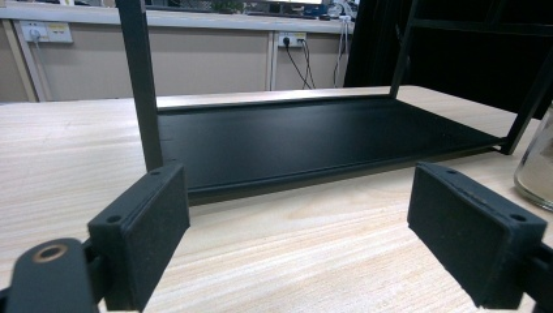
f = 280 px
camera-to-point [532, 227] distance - 6.3 cm.
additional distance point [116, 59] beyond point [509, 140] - 94.6 cm.
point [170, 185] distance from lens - 8.5 cm.
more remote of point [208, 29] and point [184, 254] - Point [208, 29].
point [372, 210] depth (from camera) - 25.3 cm.
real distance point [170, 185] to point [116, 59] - 148.0 cm.
